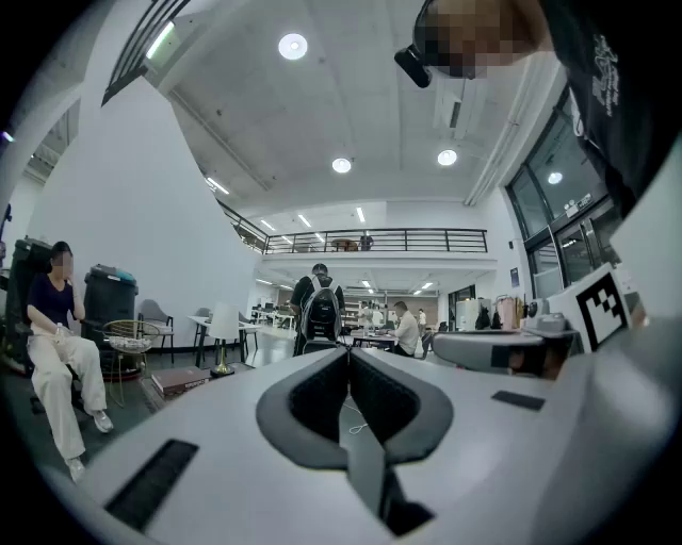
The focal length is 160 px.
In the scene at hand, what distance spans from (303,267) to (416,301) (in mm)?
6077

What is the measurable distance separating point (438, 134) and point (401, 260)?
12.472 feet

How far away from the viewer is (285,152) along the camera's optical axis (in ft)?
14.739

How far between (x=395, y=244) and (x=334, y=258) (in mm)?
1914

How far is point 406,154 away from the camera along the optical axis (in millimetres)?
4179

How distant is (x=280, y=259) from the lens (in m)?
5.178

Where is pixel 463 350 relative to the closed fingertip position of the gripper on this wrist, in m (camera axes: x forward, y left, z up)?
(0.009, -0.101, -0.019)

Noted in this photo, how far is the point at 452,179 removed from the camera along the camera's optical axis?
4480 mm

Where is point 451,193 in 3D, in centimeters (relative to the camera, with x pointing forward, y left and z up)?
(450.4, -360.3, 263.2)

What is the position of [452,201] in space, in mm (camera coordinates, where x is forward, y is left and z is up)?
(4649, -3711, 2394)

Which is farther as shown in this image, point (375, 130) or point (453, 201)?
point (453, 201)

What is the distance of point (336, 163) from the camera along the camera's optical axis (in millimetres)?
3832

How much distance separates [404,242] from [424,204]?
1656 mm

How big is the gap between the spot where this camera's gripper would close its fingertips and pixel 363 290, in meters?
6.642

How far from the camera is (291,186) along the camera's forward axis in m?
5.793

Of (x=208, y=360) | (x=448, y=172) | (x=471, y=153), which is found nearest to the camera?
(x=208, y=360)

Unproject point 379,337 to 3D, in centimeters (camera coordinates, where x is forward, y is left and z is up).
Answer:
(200.2, -47.8, -87.2)

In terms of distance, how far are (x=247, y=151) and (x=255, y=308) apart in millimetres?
6990

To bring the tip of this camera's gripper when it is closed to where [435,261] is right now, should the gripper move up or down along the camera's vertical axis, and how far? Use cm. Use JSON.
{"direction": "up", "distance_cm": 33.3}

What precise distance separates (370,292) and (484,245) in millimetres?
4455

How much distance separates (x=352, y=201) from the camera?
5.363 metres

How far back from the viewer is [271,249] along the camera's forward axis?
618.2cm

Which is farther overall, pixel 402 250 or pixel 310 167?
pixel 310 167

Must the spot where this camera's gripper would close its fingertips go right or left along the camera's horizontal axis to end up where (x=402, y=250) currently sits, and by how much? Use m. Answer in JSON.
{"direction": "right", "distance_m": 1.643}

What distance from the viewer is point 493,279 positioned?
12.472 ft

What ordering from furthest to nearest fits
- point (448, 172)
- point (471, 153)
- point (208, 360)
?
point (448, 172)
point (471, 153)
point (208, 360)

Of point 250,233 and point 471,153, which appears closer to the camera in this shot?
point 471,153
